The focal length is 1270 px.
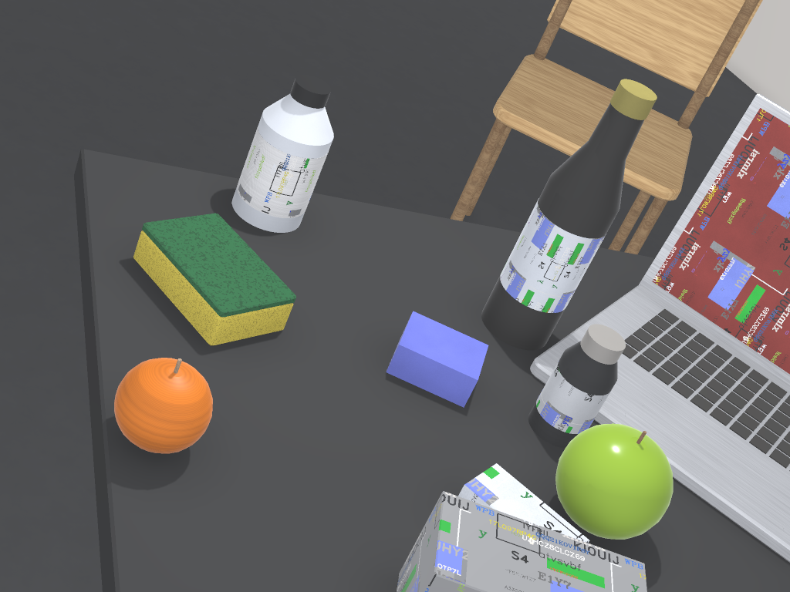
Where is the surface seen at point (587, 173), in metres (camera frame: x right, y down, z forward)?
(0.146, -0.093, 0.966)

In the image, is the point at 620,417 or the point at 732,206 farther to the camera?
the point at 732,206

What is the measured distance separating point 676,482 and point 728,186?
0.297 metres

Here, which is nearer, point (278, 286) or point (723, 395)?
point (278, 286)

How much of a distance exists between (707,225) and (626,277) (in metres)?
0.102

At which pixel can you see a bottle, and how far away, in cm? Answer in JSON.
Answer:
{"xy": [566, 227], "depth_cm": 98.1}

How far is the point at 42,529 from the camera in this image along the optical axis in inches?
77.10

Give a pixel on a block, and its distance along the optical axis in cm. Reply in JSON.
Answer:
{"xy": [438, 359], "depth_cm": 93.9}

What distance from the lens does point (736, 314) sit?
114.7 centimetres

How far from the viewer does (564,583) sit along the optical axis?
720 mm

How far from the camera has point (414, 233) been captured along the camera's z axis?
3.722 feet

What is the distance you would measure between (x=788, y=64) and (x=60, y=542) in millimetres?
3745

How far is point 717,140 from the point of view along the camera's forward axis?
439.3cm

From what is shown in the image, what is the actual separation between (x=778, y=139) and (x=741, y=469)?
0.298 m

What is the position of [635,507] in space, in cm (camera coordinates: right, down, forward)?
(15.9, 14.0, 84.3)

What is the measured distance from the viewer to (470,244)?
115.4 centimetres

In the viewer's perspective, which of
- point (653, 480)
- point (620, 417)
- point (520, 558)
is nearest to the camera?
point (520, 558)

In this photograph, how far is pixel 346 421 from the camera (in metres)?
0.887

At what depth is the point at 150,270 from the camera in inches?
36.76
